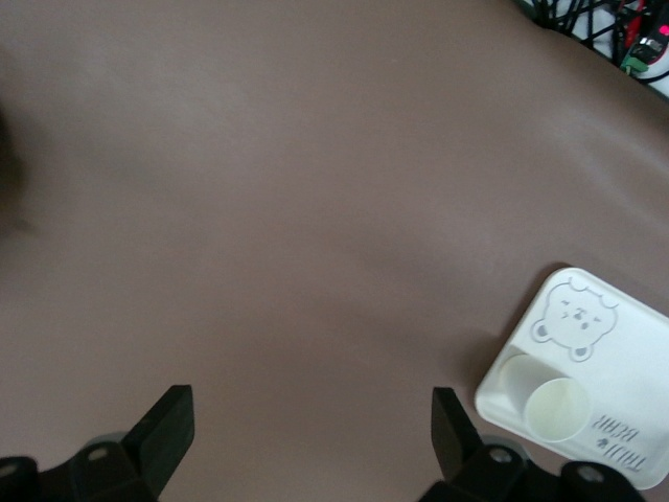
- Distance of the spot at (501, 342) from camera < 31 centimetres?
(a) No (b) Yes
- a
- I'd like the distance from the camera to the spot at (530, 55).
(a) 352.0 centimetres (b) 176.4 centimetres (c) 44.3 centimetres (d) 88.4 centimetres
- c
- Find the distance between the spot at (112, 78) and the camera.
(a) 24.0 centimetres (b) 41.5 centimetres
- b
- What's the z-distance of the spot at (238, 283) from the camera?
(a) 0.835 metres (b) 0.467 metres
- b
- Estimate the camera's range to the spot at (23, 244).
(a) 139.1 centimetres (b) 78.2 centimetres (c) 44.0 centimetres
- c
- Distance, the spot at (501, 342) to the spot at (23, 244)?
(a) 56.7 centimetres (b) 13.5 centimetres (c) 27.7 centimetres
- a
